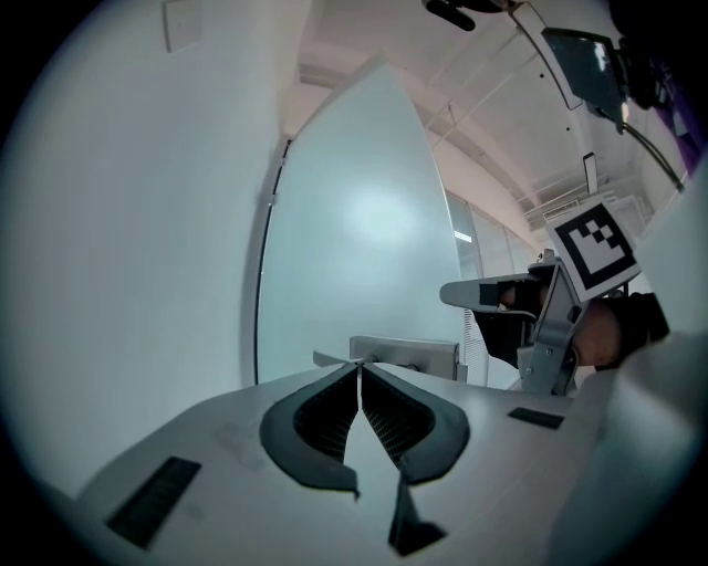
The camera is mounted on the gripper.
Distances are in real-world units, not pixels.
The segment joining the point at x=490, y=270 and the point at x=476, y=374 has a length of 1.16 metres.
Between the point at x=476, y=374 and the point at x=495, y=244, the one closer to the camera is the point at x=476, y=374.
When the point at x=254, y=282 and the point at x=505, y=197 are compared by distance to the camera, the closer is the point at x=254, y=282.
